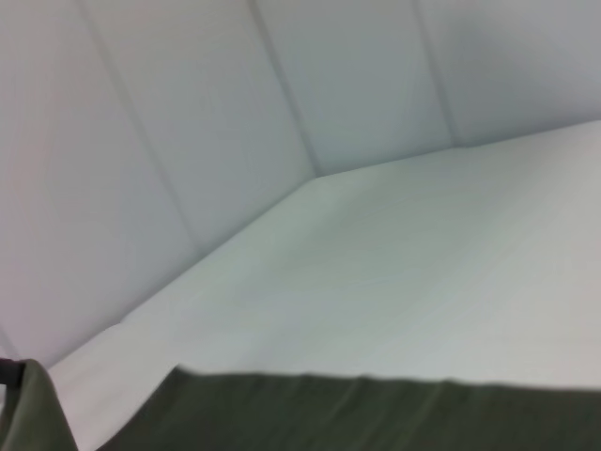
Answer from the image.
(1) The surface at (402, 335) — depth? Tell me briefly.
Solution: Somewhere near 575 mm.
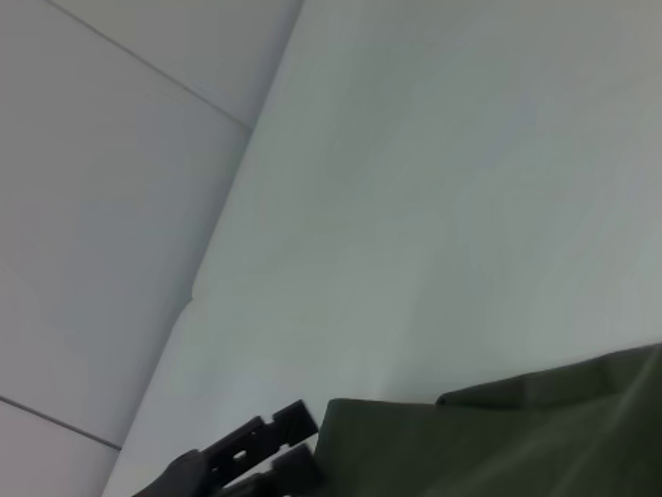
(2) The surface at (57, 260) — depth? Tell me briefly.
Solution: Somewhere near 894 mm.
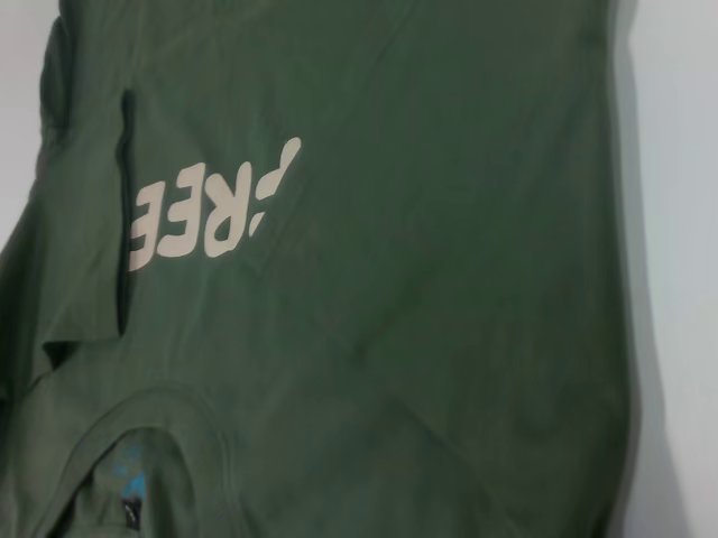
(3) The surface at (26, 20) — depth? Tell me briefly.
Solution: Somewhere near 698 mm.
